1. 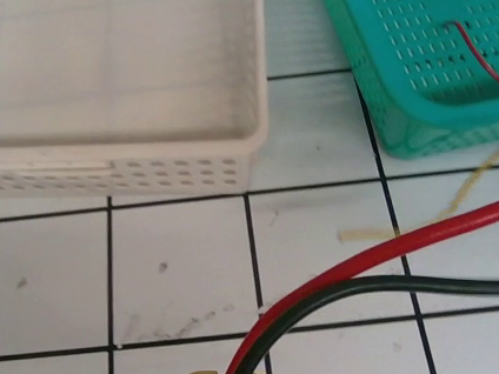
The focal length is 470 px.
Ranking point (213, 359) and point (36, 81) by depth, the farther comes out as point (36, 81).
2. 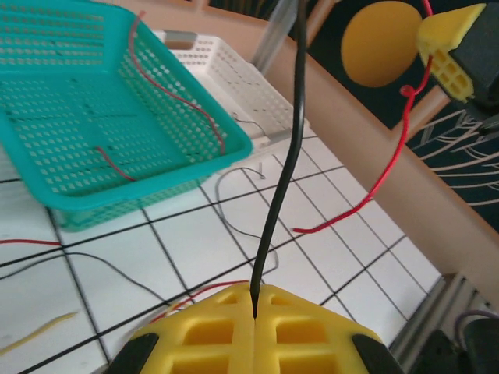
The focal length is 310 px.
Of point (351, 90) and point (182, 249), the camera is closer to point (182, 249).
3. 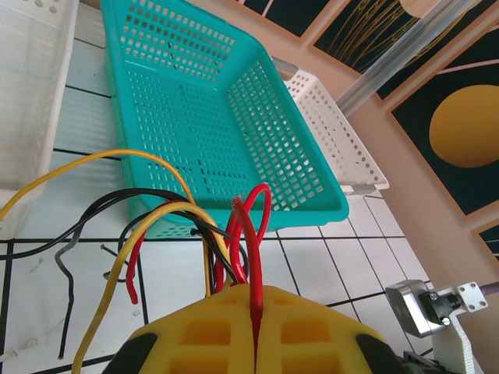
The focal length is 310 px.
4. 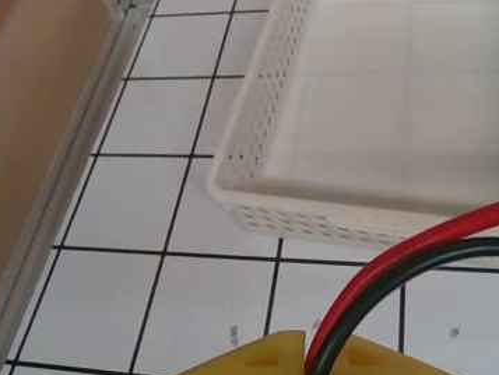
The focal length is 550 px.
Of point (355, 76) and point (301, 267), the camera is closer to point (301, 267).
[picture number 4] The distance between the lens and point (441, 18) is 54 cm.
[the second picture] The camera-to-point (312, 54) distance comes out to 79 cm.
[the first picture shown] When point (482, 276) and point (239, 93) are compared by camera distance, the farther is point (239, 93).
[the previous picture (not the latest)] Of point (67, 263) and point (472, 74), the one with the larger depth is point (472, 74).
